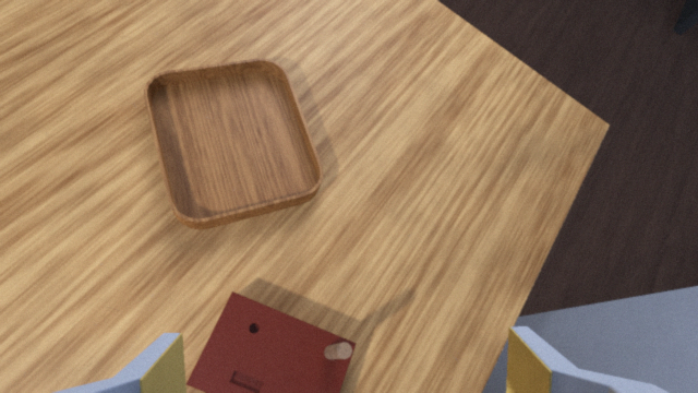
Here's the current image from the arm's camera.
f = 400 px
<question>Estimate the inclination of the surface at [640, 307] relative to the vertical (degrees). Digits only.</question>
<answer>0</answer>
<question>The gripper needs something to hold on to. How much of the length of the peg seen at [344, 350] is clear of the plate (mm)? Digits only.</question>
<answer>58</answer>
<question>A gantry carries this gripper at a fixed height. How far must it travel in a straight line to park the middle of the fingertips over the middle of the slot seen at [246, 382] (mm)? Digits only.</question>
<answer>34</answer>
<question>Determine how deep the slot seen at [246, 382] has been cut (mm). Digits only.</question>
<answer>3</answer>
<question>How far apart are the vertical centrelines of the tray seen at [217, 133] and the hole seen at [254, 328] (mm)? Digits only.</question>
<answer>194</answer>
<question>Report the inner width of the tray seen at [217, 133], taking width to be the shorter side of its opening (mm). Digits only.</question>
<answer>144</answer>
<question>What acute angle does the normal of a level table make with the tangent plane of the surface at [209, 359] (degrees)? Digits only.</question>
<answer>90</answer>
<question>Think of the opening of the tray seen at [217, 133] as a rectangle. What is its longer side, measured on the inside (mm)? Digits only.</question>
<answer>165</answer>
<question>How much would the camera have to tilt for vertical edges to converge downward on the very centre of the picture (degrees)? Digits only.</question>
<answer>26</answer>
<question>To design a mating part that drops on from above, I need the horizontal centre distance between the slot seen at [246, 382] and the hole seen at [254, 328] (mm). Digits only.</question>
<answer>41</answer>
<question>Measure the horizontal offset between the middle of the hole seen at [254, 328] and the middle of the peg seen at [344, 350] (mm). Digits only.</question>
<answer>69</answer>
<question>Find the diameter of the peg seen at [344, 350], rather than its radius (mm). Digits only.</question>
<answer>11</answer>
